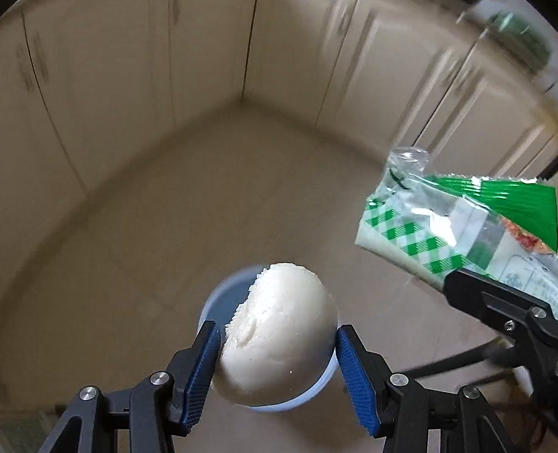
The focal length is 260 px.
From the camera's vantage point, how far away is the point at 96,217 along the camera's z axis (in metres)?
0.71

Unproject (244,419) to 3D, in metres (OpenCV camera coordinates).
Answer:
(-0.076, 0.422, 0.450)

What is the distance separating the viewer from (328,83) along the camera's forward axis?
0.95 m

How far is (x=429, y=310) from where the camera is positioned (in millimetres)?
694

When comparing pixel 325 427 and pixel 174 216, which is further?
pixel 174 216

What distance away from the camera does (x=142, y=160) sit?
0.84 metres

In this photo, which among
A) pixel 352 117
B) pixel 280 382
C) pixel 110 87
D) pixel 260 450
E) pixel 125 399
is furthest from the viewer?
pixel 352 117

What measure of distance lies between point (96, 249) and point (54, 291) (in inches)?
7.81

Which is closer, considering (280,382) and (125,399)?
(125,399)

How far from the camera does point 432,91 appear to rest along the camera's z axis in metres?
0.72

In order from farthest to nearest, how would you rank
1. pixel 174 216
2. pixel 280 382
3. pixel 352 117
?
pixel 352 117, pixel 174 216, pixel 280 382

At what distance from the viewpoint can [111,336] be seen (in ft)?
1.72

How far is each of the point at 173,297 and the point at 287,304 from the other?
61.2 cm

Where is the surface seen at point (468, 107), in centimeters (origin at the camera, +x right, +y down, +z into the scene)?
(66.4, -45.3, 66.0)

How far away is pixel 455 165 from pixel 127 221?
1219 mm

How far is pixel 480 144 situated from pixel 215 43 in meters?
1.05

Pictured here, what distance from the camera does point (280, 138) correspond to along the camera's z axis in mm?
1077

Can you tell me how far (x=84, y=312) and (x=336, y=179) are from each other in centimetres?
97.5

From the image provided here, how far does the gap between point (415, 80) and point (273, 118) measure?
0.67 metres

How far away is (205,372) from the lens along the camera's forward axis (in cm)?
8.3

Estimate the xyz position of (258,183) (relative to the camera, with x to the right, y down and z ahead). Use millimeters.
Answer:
(-72, -151, 898)

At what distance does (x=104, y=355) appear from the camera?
49.3 centimetres

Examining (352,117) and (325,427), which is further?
(352,117)
